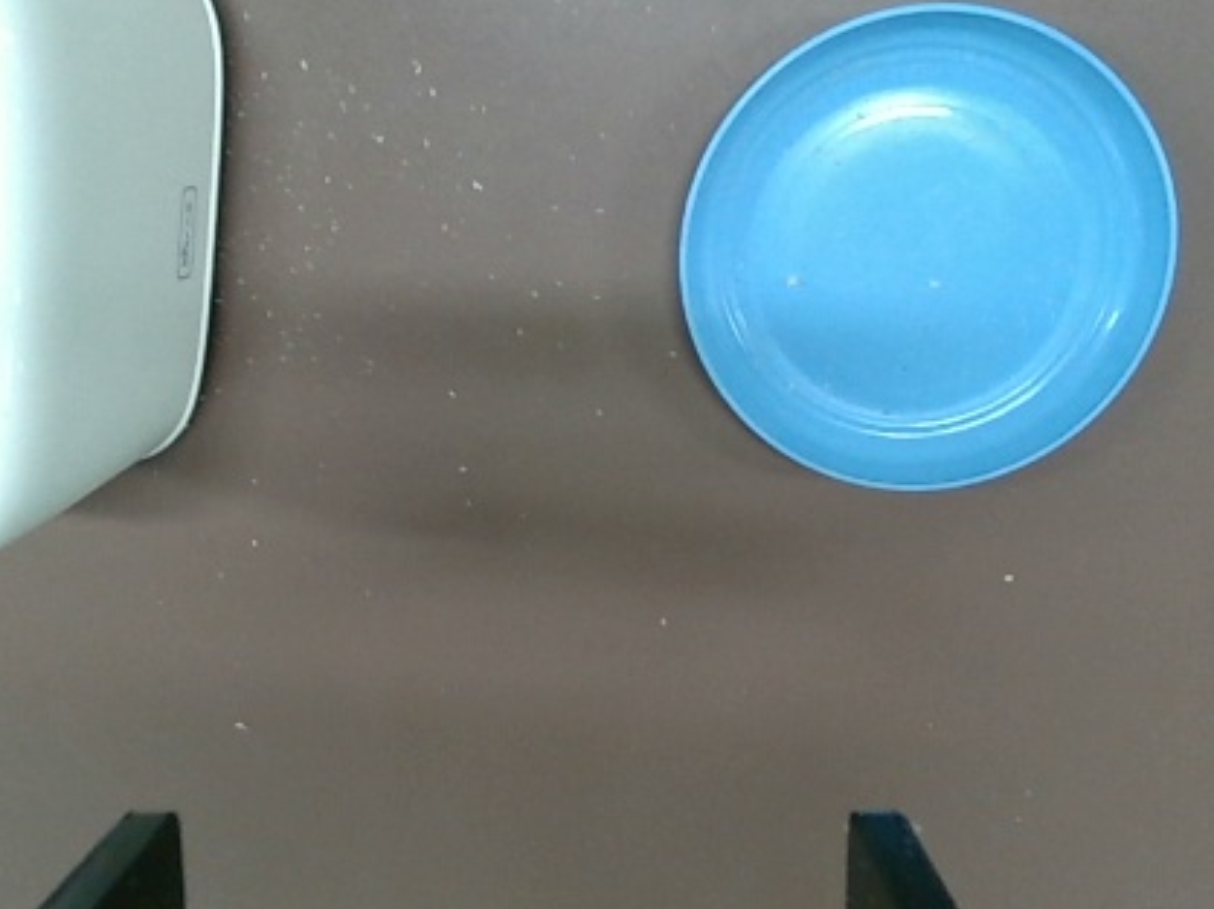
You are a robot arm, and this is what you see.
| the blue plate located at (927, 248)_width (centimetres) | 20 |
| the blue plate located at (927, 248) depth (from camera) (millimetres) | 471 |
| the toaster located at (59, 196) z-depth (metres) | 0.35 |
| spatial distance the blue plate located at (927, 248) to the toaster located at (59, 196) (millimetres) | 331 |
